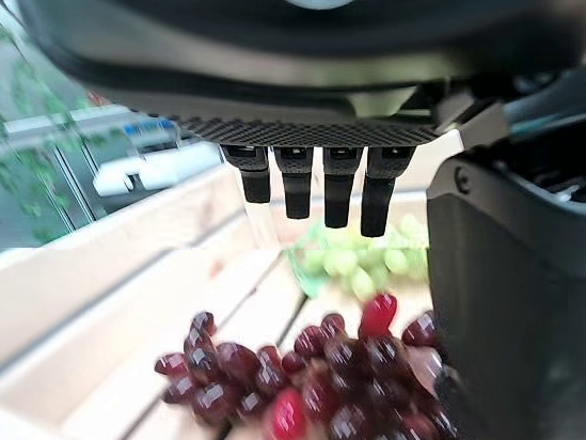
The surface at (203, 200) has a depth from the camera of 380 mm.
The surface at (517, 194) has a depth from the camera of 50 mm.
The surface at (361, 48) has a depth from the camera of 46 mm.
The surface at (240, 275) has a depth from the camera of 347 mm.
